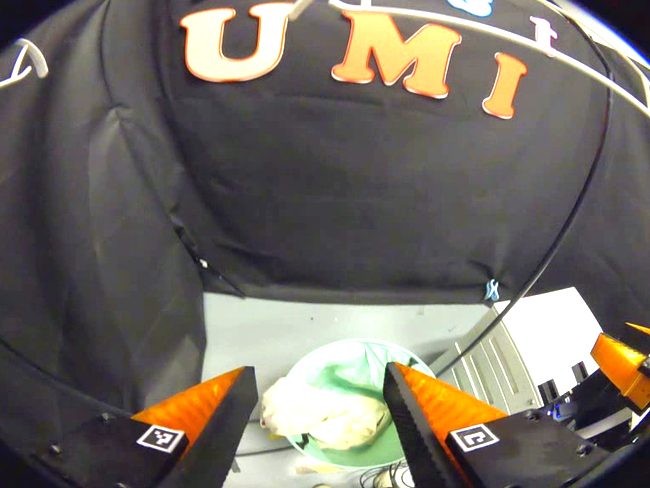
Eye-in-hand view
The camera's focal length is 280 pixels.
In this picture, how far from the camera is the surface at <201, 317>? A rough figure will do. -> 110cm.
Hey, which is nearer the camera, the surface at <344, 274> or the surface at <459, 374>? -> The surface at <459, 374>.
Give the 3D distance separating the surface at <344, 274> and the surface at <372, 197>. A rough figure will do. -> 41cm.
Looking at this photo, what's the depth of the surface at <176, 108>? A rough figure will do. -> 59cm.
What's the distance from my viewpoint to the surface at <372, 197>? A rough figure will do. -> 83cm.
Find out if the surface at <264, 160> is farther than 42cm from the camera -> Yes.
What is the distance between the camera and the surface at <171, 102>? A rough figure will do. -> 57cm.
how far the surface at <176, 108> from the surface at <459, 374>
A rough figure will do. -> 129cm.
